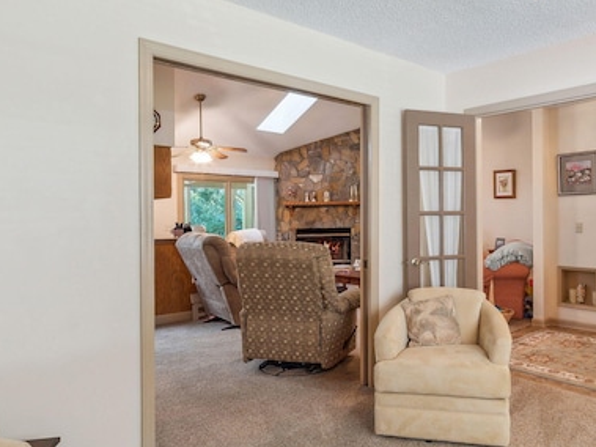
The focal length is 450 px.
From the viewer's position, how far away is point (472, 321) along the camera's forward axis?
2880mm

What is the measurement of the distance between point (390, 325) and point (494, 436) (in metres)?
0.84

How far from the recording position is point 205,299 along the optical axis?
609 cm

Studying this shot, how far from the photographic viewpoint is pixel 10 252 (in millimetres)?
2207

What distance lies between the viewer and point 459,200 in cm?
361

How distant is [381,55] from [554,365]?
2964mm

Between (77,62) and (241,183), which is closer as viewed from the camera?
(77,62)

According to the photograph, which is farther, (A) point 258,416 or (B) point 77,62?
(A) point 258,416

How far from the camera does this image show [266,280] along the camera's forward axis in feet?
12.5

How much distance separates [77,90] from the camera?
233 cm

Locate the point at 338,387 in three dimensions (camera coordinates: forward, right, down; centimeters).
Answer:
(347, 33, 127)

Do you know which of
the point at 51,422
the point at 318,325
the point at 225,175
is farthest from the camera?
the point at 225,175

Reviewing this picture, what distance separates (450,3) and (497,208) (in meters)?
3.96

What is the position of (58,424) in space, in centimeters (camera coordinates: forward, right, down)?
(231, -108, 93)

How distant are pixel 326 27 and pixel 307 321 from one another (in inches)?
90.0

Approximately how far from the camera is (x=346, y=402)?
3.18 meters

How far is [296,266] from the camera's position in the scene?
3645 millimetres

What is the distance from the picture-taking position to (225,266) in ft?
17.3

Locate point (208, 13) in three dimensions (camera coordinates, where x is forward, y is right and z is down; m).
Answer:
(2.69, -0.49, -1.21)

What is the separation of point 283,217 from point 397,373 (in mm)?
6102

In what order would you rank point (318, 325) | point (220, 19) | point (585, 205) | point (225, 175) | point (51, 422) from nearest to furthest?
1. point (51, 422)
2. point (220, 19)
3. point (318, 325)
4. point (585, 205)
5. point (225, 175)

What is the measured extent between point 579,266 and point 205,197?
609 cm

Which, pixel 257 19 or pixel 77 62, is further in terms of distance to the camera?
pixel 257 19
